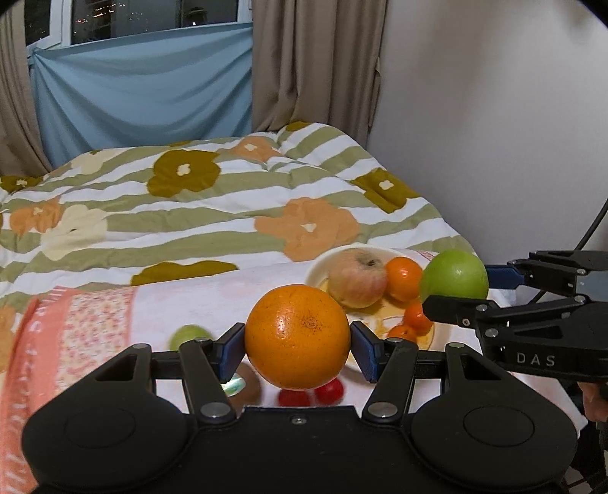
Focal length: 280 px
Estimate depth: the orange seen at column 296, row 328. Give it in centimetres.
13
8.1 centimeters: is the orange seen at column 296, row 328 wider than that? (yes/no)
No
